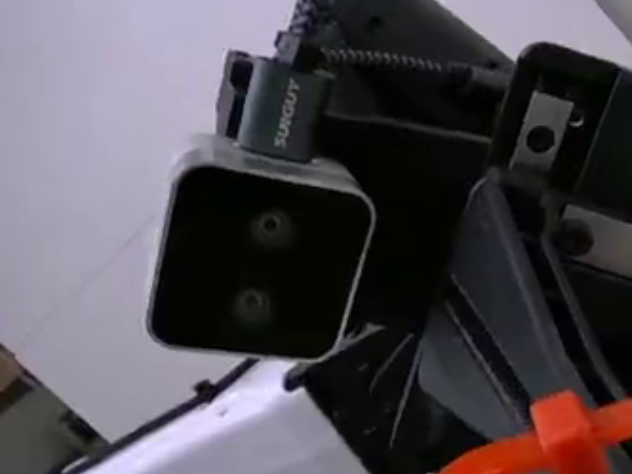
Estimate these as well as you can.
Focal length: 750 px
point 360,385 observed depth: 261 millimeters
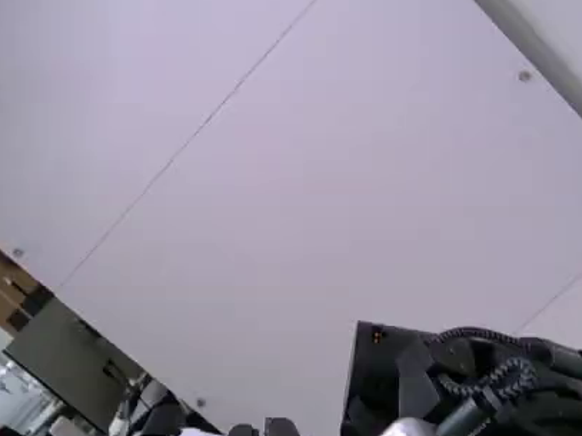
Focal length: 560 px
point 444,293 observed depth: 920 millimeters
